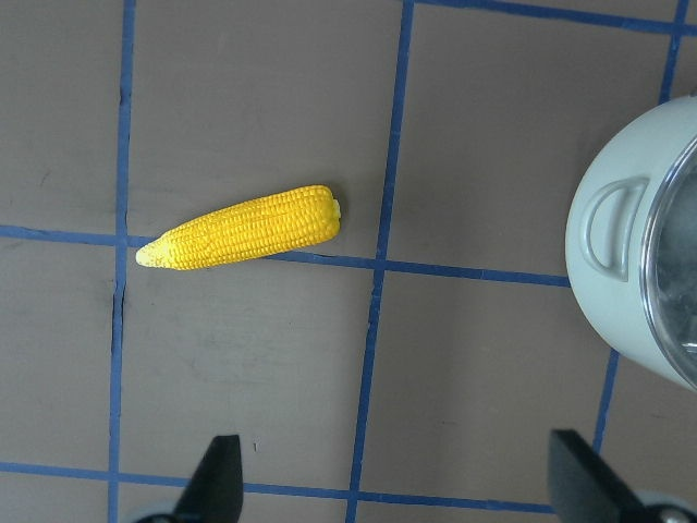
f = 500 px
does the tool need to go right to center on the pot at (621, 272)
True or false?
True
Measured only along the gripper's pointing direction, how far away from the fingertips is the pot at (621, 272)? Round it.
~20 centimeters
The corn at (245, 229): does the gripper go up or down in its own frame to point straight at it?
Up
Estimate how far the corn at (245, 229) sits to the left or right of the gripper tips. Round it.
10 centimeters to the left
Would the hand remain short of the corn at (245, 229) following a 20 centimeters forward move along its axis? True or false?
True
